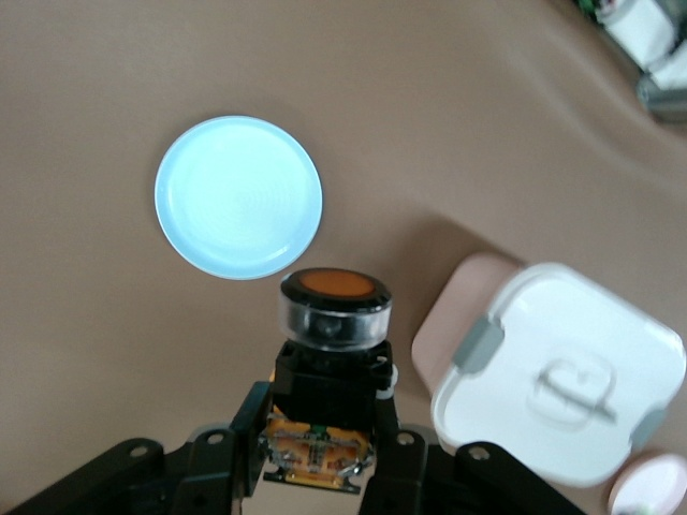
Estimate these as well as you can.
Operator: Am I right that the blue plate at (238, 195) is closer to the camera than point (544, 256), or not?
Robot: yes
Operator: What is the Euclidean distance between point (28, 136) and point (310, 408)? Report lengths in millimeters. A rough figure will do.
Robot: around 462 millimeters
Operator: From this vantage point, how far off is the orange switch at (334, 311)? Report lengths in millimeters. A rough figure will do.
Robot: around 118 millimeters
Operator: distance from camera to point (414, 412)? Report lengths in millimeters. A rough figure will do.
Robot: around 650 millimeters
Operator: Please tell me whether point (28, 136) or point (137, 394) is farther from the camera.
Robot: point (137, 394)
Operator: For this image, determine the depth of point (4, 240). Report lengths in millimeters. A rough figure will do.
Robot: around 444 millimeters
